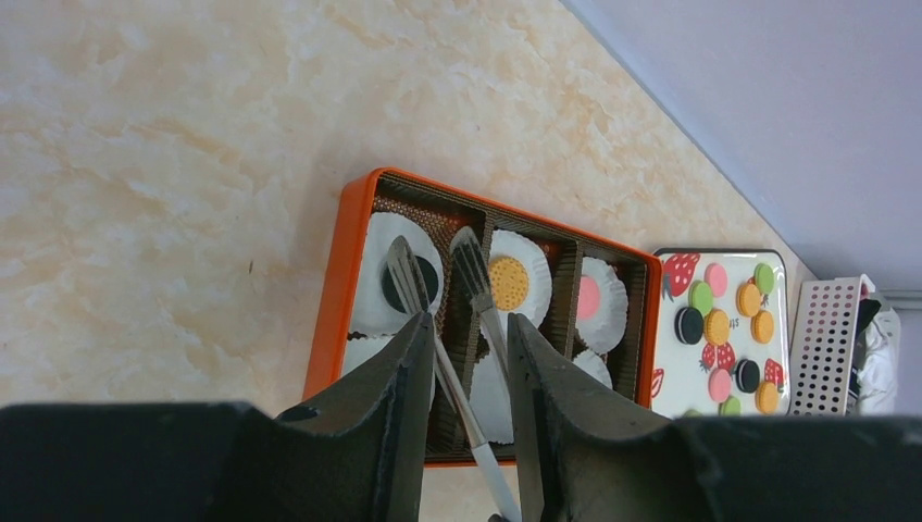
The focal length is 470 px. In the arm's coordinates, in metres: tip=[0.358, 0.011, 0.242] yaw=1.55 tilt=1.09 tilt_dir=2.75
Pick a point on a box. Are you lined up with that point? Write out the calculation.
Box: at (326, 310)
Spot straight below the gripper: (291, 316)
Error right in the picture ≈ 0.020 m
Error up in the picture ≈ 0.004 m
Picture right, in the arm's axes = (cos(yaw), sin(yaw)) = (cos(1.55), sin(1.55)) = (0.021, 1.000)
Picture up, in the arm's axes = (-sin(yaw), cos(yaw)) = (-1.000, 0.021)
Move = error right × picture right + error up × picture up = 0.020 × (0.021, 1.000) + 0.004 × (-1.000, 0.021) = (-0.004, 0.020) m
Goal = tip + move = (0.358, 0.011) + (-0.004, 0.020) = (0.354, 0.031) m
Length of the move = √((-0.004)² + 0.020²) = 0.02040 m
Lined up (within 0.02 m)? 0.02040 ≥ 0.02, so no
